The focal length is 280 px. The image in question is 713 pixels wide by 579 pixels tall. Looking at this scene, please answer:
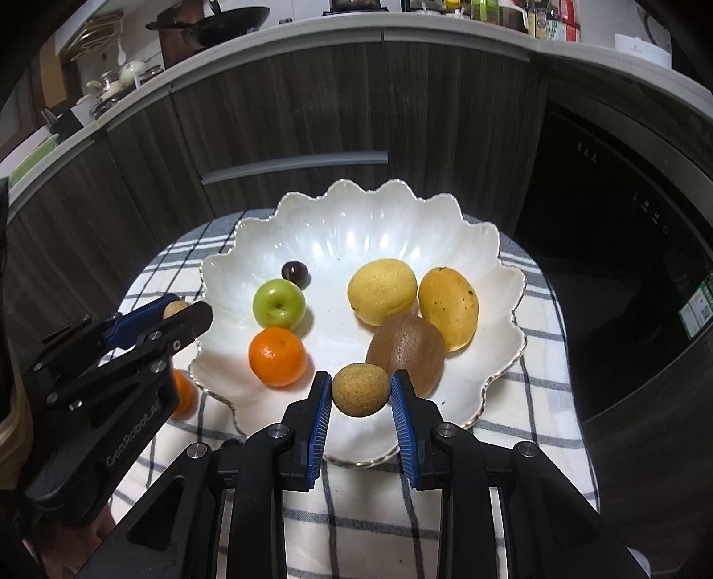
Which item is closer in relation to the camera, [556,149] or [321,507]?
[321,507]

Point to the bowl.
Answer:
[499,250]

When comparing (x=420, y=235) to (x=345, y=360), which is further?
(x=420, y=235)

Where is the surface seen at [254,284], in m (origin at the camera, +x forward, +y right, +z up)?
(0.276, -0.112, 0.024)

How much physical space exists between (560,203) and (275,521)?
2.324 ft

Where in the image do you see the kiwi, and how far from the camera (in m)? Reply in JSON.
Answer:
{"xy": [406, 352], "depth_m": 0.180}

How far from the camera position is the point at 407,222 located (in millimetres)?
293

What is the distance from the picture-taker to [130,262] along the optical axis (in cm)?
79.8

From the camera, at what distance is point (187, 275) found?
1.091 ft

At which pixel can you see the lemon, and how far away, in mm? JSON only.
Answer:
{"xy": [382, 292], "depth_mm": 215}

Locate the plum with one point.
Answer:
(295, 274)

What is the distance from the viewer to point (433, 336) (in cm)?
18.6

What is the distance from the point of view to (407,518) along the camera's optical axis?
154 millimetres

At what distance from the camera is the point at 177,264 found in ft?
1.150

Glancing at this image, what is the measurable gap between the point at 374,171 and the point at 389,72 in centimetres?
28.6

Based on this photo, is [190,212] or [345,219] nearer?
[345,219]

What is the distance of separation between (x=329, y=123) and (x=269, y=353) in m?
0.640

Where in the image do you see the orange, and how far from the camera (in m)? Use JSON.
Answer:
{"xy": [277, 356], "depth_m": 0.198}

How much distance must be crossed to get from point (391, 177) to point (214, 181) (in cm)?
55.5

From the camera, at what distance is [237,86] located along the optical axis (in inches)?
19.05

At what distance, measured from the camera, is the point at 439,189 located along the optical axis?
0.717 metres

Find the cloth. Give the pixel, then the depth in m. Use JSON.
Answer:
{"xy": [535, 401], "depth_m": 0.197}

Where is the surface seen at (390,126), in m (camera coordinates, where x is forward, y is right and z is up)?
(0.583, 0.077, 0.457)
